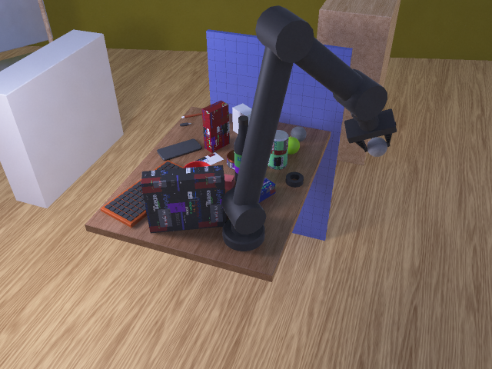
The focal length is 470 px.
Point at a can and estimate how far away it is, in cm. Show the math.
Position in the image: (279, 151)
Endpoints: (276, 169), (285, 132)
Size in the image = √((285 − 276)² + (169 − 132)²) = 38 px
Real size ≈ 12.8 cm
Distance from the camera = focal length × real size ÷ size in the image = 470 × 12.8 ÷ 38 = 158.3 cm
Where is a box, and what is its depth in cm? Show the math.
Position in the image: (184, 198)
Endpoints: (145, 202), (223, 196)
Size in the image = √((223 − 145)² + (202 − 196)²) = 78 px
Real size ≈ 21.3 cm
Distance from the camera = focal length × real size ÷ size in the image = 470 × 21.3 ÷ 78 = 128.3 cm
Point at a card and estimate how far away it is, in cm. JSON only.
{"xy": [211, 158], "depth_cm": 163.4}
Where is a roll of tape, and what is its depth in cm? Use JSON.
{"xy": [294, 182], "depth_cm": 149.8}
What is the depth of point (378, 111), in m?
1.130
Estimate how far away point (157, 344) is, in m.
1.952
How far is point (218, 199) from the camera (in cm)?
130.2
